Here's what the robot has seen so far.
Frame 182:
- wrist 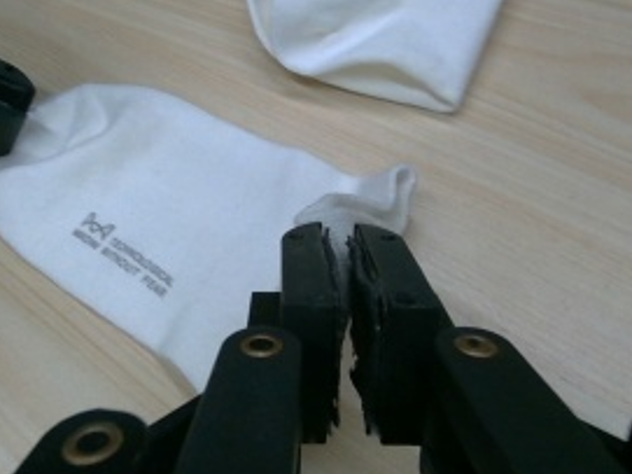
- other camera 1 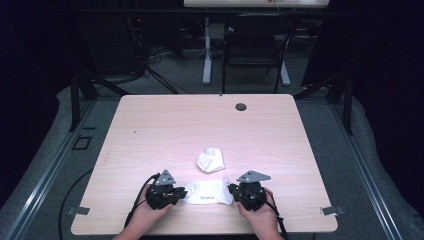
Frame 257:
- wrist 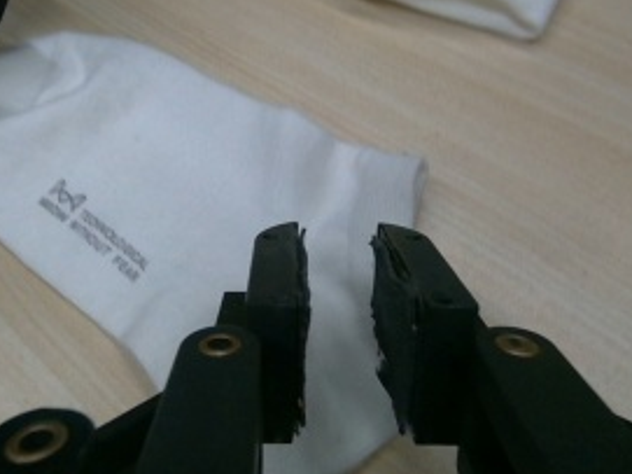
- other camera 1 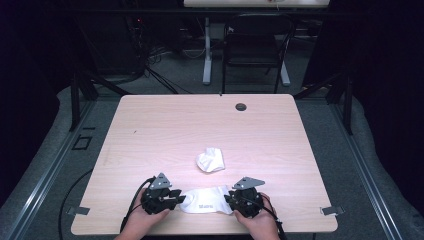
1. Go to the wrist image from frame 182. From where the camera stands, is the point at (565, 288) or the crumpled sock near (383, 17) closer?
point at (565, 288)
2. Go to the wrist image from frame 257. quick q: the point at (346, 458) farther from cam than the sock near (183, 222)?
no
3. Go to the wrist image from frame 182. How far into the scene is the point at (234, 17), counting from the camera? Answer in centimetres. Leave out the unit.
21.9
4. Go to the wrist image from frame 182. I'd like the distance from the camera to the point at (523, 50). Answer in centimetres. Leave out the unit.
19.4
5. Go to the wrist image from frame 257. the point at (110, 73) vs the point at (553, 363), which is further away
point at (110, 73)
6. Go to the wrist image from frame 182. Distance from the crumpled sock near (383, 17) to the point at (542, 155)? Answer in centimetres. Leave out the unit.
7.6
